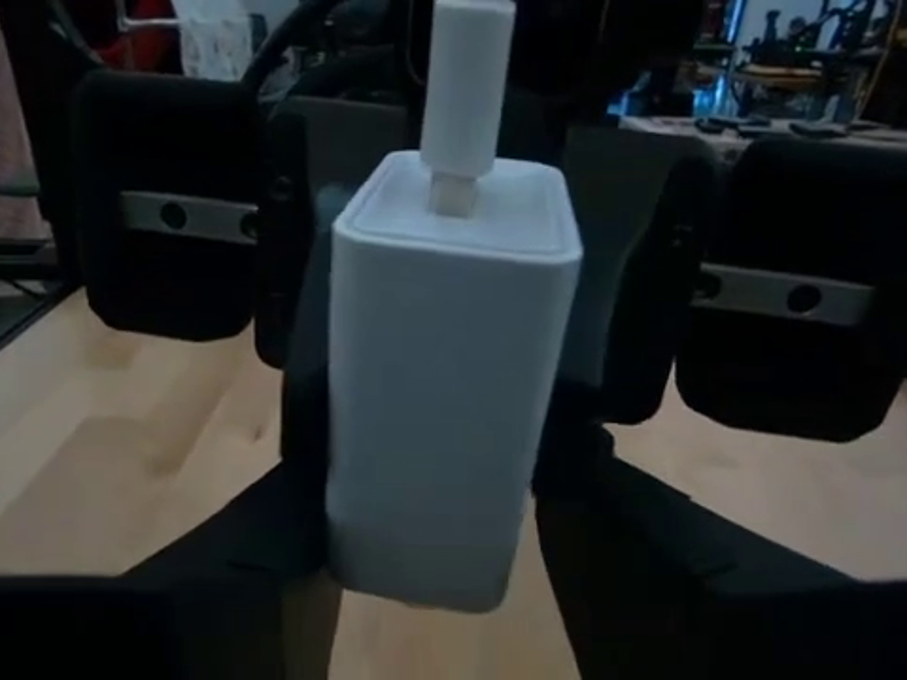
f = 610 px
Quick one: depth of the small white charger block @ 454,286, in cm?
6.5cm
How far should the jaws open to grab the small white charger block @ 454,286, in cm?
2.5cm
